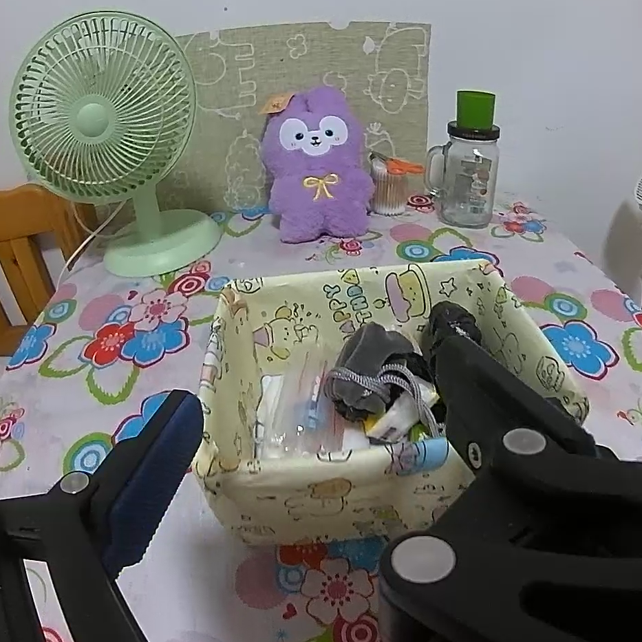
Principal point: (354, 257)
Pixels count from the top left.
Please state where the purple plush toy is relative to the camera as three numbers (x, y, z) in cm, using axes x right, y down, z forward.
[-5.1, -10.7, 52.7]
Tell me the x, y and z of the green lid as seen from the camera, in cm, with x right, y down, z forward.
[14.6, -22.2, 50.4]
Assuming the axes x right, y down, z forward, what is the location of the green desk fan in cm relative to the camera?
[-25.4, -17.2, 33.4]
